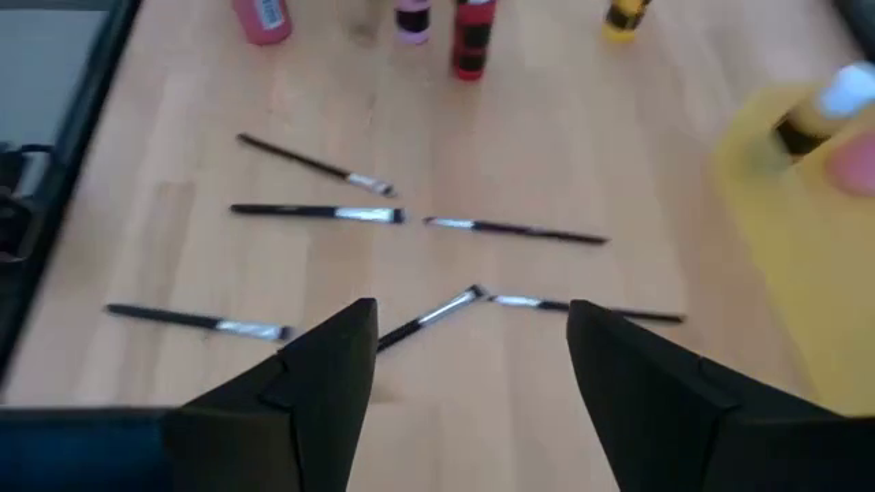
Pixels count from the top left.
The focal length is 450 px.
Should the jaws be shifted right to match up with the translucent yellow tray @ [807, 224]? yes
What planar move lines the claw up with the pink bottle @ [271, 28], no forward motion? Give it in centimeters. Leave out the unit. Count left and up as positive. [16.2, 9.8]
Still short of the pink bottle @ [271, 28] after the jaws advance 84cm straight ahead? no
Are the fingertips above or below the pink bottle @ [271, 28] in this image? below
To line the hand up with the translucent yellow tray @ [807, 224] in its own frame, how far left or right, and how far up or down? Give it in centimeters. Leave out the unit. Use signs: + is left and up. [-29.0, -5.6]
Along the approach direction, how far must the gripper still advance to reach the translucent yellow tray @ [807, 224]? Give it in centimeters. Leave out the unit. 24.4
